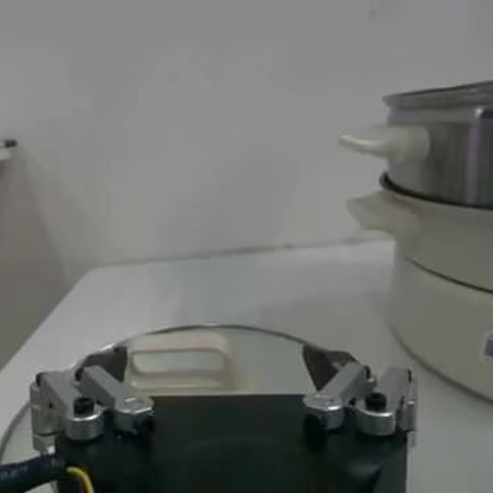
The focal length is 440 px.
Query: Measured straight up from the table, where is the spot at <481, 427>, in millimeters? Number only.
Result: 0
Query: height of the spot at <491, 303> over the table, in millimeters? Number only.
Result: 80
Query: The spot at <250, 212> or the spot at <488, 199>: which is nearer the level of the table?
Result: spot at <250, 212>
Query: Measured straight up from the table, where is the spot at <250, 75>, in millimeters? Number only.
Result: 261
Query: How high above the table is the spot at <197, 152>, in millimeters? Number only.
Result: 163
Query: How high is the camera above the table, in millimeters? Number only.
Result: 229
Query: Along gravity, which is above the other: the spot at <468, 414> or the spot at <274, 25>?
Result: spot at <274, 25>
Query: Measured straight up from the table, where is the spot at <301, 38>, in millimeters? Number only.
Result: 299
